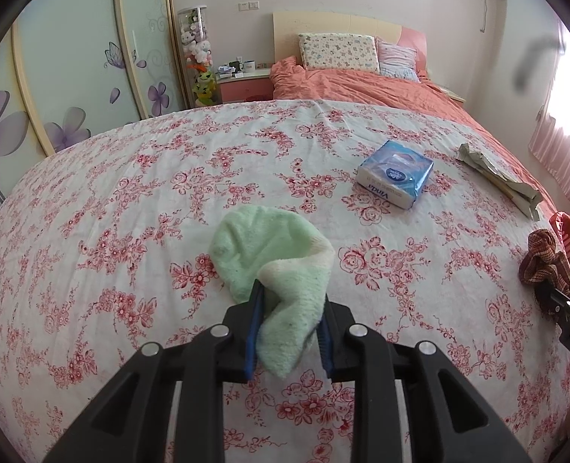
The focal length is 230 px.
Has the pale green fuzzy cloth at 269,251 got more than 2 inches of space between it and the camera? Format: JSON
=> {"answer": true}
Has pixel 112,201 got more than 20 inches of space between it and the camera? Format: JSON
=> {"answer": false}
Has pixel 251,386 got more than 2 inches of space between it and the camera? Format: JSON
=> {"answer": true}
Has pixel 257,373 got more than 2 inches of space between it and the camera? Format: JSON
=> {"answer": true}
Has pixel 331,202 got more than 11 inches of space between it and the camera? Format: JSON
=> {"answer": false}
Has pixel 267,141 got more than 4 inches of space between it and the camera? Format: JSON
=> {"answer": true}
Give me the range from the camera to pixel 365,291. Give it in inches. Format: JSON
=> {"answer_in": 5.1}
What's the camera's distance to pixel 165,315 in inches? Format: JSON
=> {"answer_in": 4.7}
